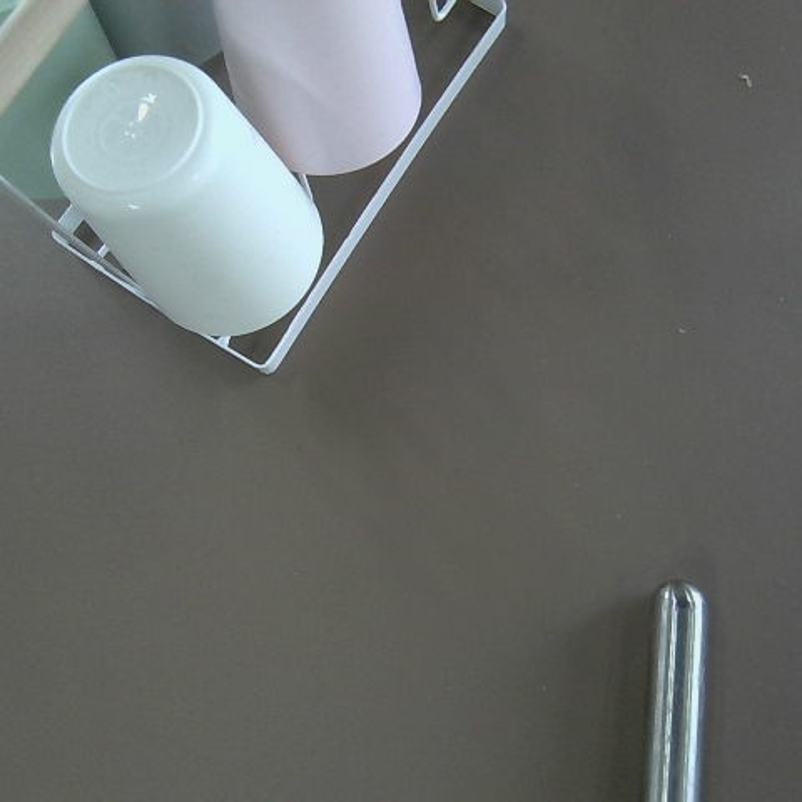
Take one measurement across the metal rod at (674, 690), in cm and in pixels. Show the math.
Actual span ~ 2.2 cm
Endpoints: (651, 690), (703, 692)
Apparent span = sqrt((703 - 651)**2 + (692 - 690)**2) = 52 px
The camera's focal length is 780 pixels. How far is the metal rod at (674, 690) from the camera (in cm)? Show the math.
Distance = focal length * actual span / apparent span = 780 * 2.2 / 52 = 33.0 cm
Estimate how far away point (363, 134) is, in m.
0.294
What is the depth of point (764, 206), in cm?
38.8
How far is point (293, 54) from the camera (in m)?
0.259
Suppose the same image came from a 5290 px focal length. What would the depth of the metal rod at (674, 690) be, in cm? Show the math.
Distance = focal length * actual span / apparent span = 5290 * 2.2 / 52 = 223.8 cm
